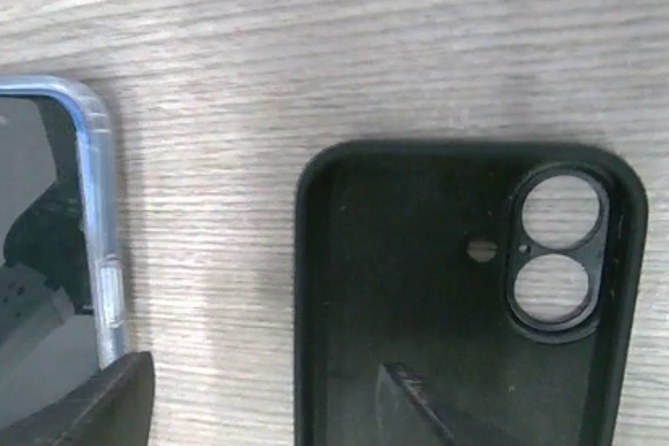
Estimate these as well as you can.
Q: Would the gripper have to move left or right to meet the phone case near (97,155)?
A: For the phone case near (97,155), it's left.
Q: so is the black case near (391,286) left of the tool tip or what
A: no
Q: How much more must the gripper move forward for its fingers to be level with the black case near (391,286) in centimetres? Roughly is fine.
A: I'd say 2 cm.
